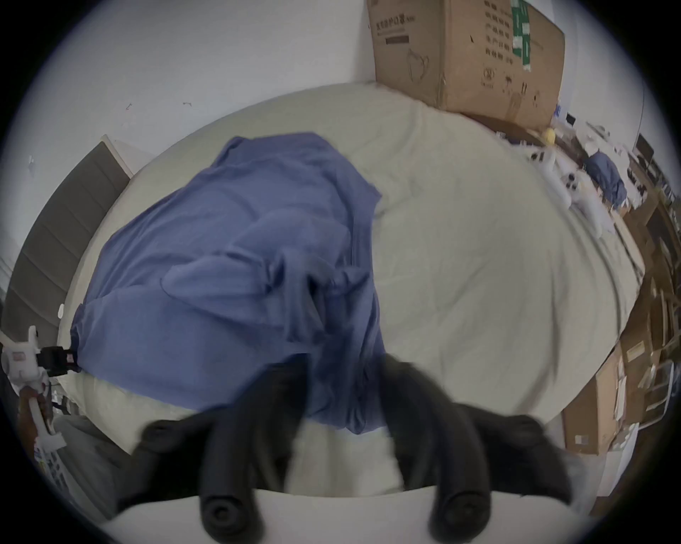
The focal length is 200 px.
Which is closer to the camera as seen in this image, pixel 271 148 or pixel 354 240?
pixel 354 240

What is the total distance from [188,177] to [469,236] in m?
0.512

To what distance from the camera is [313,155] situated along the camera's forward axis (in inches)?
11.70

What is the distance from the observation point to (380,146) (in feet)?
0.861

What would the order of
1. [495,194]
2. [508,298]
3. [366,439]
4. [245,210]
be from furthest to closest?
[245,210]
[495,194]
[508,298]
[366,439]

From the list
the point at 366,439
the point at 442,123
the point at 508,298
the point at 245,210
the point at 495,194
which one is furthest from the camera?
the point at 442,123

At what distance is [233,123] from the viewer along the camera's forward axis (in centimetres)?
51.3

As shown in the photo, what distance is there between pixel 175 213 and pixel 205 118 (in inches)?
33.29

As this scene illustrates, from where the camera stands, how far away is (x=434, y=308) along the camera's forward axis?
143mm

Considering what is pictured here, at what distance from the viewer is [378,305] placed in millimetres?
152

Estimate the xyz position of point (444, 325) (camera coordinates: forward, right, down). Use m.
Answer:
(0.136, 0.079, 0.040)

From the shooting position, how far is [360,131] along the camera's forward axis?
0.299m

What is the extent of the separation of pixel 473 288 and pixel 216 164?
47.9 centimetres

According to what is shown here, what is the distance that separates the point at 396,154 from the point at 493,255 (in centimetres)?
18.6

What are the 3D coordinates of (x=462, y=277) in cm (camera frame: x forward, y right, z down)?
(15.2, 10.4, 0.4)

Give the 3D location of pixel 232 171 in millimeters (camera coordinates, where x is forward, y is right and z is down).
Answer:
(312, -200, -188)

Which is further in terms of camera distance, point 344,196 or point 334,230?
point 344,196

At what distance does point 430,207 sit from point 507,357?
0.160m

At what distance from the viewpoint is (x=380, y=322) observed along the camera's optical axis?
146 millimetres

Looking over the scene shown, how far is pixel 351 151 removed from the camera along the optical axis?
0.261m

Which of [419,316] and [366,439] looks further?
[419,316]

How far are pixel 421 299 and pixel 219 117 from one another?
1.172m

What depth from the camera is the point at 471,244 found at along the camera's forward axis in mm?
165
